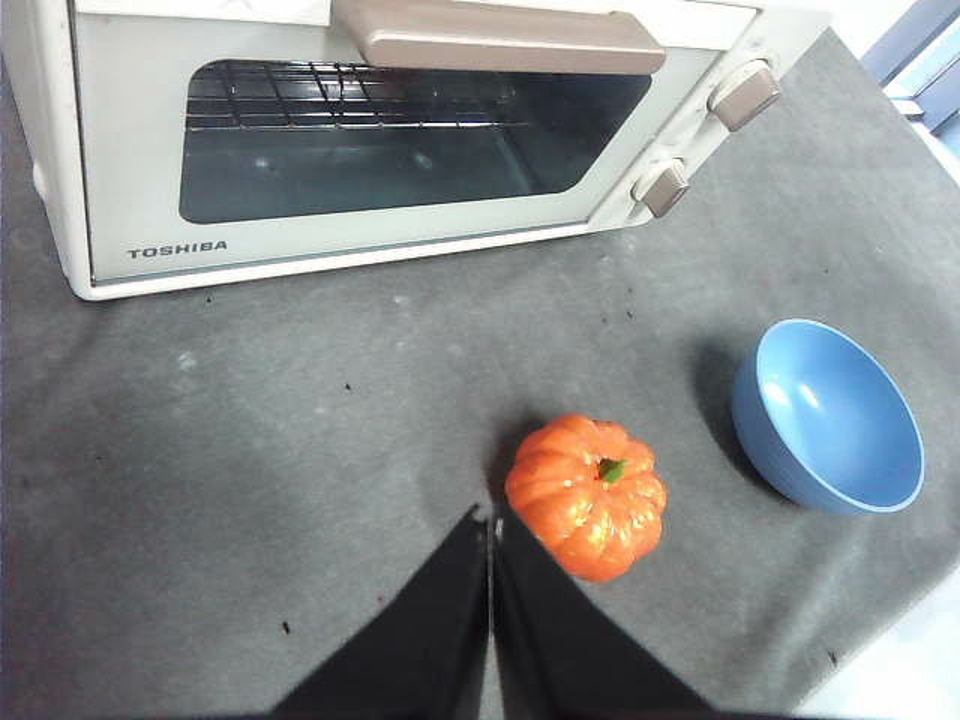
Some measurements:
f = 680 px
After going 0.3 m forward, am I still short of the handle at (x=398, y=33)?
[A] No [B] Yes

A

Would you say the handle is left or right of the gripper?
[A] left [B] right

A

Q: lateral offset of the bowl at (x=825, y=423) from the end effector's fingertips.
[A] left: 0.244 m [B] right: 0.244 m

B

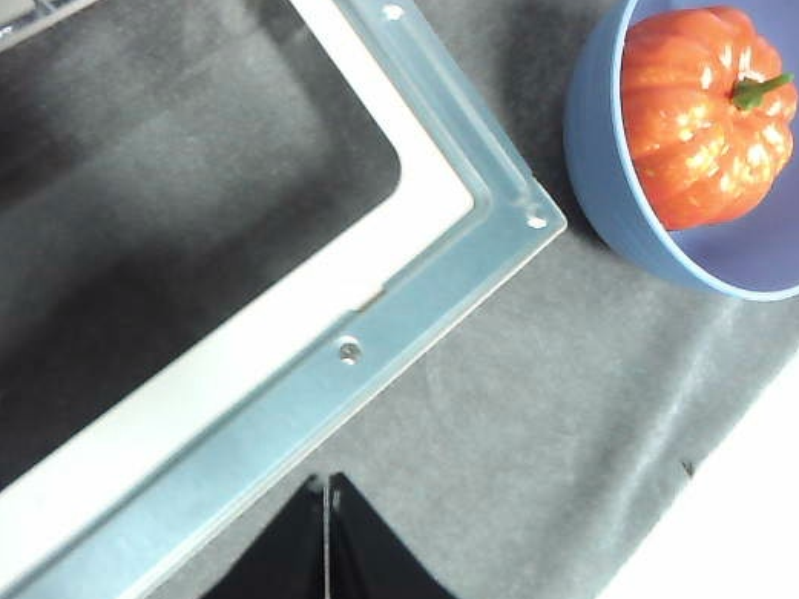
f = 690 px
After going 0.22 m forward, am I still short of the orange pumpkin?
[A] No [B] Yes

A

Would you say the orange pumpkin is left or right of the gripper?
[A] right [B] left

A

Q: lateral offset of the bowl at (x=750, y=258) from the end effector's fingertips.
[A] left: 0.174 m [B] right: 0.174 m

B

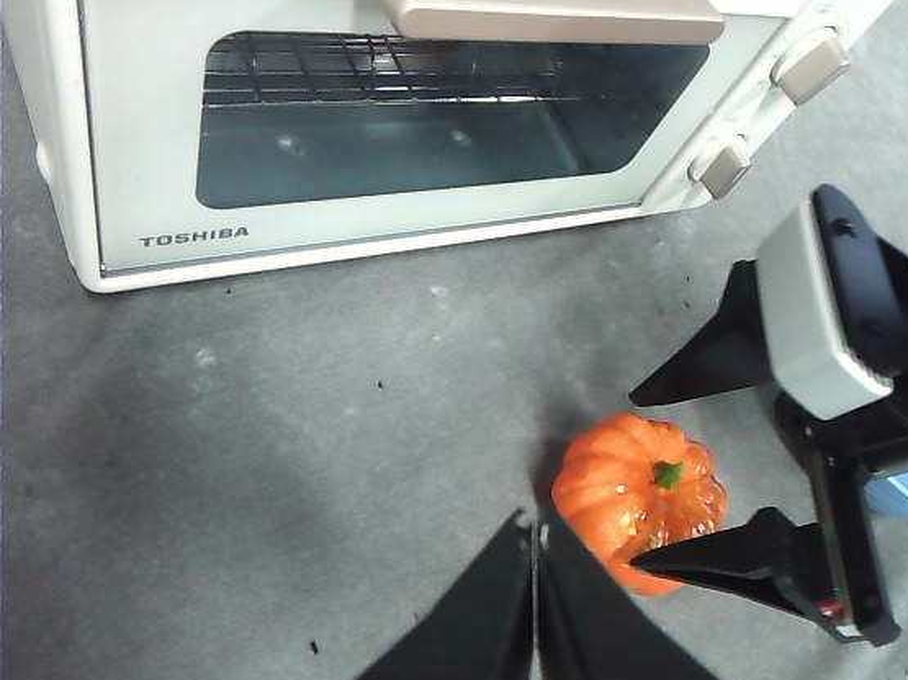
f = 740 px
After going 0.08 m forward, am I still short of the handle at (x=449, y=0)?
[A] No [B] Yes

B

Would you say the orange pumpkin is left or right of the gripper?
[A] left [B] right

B

Q: lateral offset of the handle at (x=449, y=0) from the end effector's fingertips.
[A] right: 0.026 m [B] left: 0.026 m

B

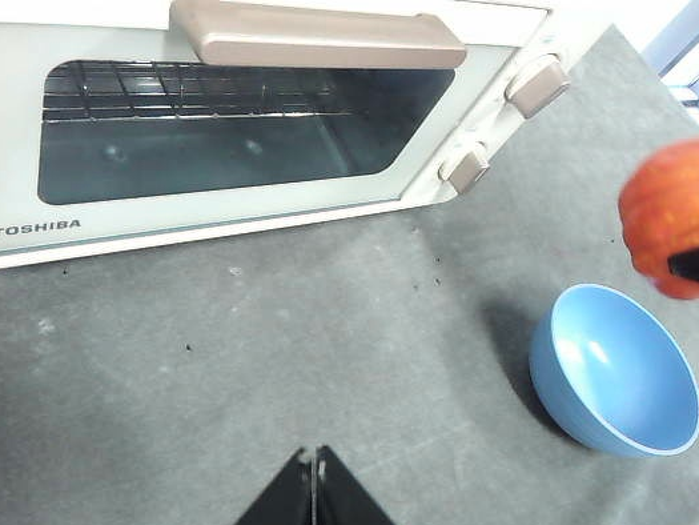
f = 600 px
After going 0.075 m forward, am I still short of the orange pumpkin?
[A] No [B] Yes

B

Would you say the bowl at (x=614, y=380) is left or right of the gripper?
[A] left [B] right

B

Q: lateral offset of the handle at (x=238, y=33) from the end effector's fingertips.
[A] left: 0.028 m [B] right: 0.028 m

A

